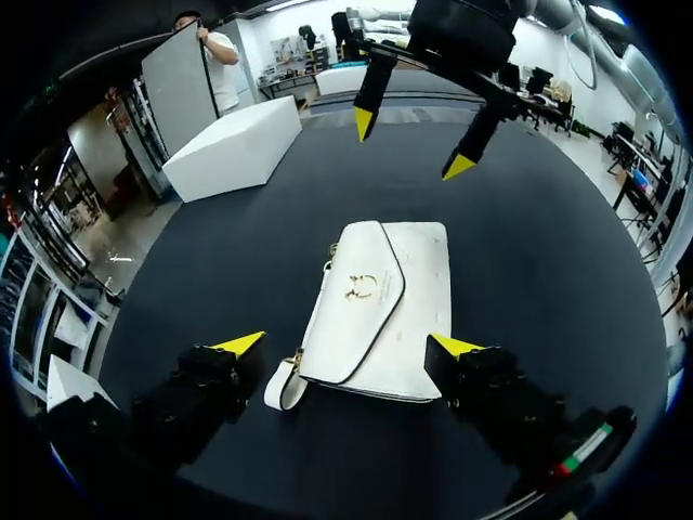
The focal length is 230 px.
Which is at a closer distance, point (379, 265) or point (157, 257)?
point (379, 265)

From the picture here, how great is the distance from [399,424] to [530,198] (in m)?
0.49

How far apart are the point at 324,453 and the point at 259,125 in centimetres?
62.9

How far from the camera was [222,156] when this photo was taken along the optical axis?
44.5cm

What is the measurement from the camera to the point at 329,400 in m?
0.21

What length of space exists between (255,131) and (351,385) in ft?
1.74

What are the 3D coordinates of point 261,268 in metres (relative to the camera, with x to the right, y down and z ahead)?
(-0.135, 0.016, 0.348)

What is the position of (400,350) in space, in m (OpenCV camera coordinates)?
(0.047, 0.081, 0.186)

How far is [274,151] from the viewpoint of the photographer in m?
0.55

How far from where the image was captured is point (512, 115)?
0.13 metres

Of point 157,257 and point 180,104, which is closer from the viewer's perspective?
point 157,257

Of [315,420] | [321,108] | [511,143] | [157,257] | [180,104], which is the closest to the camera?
[315,420]

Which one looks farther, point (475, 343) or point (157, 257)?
point (157, 257)

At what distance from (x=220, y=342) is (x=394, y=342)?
0.782 ft

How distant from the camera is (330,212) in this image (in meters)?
0.41

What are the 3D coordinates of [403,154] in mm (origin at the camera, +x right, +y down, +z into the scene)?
(142, -258, 517)

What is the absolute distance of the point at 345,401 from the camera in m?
0.21

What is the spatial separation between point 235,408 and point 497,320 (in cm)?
29.2

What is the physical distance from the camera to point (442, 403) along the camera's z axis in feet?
0.63

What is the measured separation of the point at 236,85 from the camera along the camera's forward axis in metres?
3.22

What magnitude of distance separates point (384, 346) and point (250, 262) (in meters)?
0.27

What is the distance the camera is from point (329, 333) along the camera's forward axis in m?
0.21

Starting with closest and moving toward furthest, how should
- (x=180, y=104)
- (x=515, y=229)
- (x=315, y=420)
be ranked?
(x=315, y=420) < (x=515, y=229) < (x=180, y=104)
